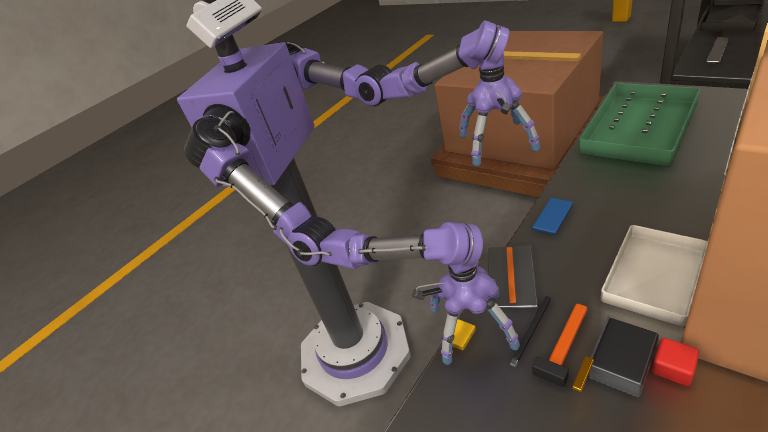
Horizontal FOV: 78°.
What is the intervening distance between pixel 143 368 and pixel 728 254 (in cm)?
257.6

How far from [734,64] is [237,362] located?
3244 mm

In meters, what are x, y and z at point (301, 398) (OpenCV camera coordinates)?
(-0.369, 0.816, 2.107)

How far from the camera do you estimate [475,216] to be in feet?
9.15

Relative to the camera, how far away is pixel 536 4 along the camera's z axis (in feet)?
17.56

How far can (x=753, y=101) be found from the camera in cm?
76.0

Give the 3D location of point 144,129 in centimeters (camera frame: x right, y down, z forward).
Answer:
(-258.4, -93.3, 508.7)

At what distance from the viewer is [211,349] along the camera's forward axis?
8.036ft

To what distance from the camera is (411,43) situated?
5286 millimetres

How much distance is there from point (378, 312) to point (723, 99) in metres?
1.66

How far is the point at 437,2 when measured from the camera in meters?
6.23

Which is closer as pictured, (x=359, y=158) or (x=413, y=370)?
(x=413, y=370)

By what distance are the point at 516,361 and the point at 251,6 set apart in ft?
3.77

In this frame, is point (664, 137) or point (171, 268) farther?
point (171, 268)

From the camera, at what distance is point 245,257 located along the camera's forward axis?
9.774 feet

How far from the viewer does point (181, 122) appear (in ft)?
16.41

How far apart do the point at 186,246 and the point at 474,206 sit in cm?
194.9

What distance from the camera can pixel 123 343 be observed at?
2629 millimetres

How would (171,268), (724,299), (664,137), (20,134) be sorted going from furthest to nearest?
(20,134) → (171,268) → (664,137) → (724,299)

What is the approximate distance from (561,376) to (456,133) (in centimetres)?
214.1

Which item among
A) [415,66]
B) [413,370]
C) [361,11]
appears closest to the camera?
[415,66]

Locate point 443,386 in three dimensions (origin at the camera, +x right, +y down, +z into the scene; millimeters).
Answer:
(135, 386, 1067)

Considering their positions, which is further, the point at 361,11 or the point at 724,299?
the point at 361,11
